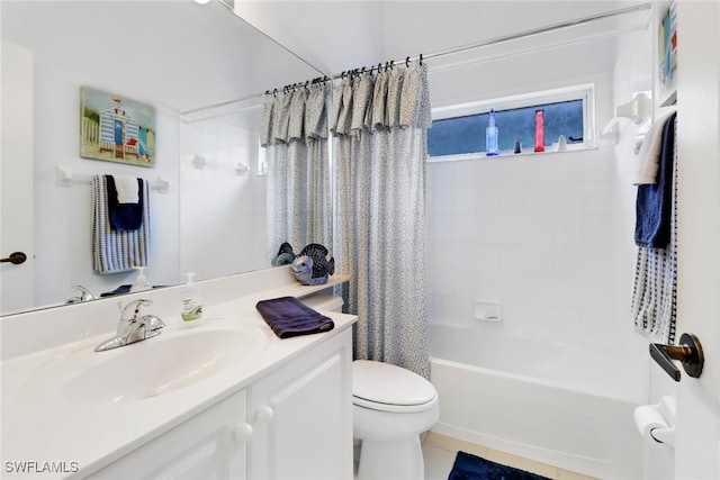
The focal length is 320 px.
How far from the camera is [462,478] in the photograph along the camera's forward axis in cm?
152

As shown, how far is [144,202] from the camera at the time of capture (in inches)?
43.0

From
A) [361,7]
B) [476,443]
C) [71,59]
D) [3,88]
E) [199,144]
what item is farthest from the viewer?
[361,7]

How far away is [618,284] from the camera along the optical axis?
1.82 metres

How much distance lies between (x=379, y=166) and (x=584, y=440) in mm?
1660

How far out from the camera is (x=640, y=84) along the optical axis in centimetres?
142

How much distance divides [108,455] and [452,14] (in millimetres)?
2633

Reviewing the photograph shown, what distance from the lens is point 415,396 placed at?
1.37 m

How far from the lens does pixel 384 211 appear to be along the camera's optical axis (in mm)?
1803

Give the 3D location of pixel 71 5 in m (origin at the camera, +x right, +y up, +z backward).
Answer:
(-0.82, 0.67, -0.91)

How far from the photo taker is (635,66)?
60.0 inches

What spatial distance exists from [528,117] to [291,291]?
1982 millimetres

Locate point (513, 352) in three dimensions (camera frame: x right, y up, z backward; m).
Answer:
(1.03, -0.76, -2.16)

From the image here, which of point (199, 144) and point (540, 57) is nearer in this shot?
point (199, 144)

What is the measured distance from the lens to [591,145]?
2.01m

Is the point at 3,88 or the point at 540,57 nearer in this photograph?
the point at 3,88

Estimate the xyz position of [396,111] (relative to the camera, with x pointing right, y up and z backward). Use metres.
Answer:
(0.20, 0.69, -1.73)

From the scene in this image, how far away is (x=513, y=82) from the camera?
2115mm

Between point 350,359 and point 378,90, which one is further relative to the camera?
point 378,90

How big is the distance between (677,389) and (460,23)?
90.4 inches

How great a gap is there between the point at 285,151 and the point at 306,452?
141cm

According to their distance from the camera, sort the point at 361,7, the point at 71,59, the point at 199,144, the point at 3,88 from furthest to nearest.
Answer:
1. the point at 361,7
2. the point at 199,144
3. the point at 71,59
4. the point at 3,88

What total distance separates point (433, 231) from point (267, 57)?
155cm
